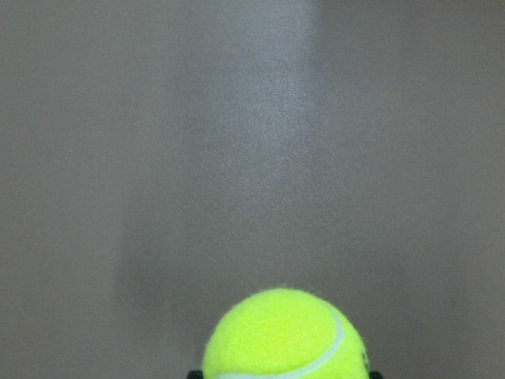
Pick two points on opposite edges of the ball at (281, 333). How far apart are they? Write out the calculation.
Actual size ≈ 5.3 cm
Edge pixels: (213, 333), (357, 333)
Apparent size = 357 - 213 = 144 px
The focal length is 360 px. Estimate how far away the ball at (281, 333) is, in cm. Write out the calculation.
Distance from the camera = focal length · actual size / apparent size = 360 · 5.3 / 144 = 13.2 cm
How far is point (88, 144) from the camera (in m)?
0.21
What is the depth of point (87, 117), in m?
0.21
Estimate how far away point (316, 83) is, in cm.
21.9
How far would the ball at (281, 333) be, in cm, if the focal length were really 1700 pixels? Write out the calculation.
Distance from the camera = focal length · actual size / apparent size = 1700 · 5.3 / 144 = 62.6 cm
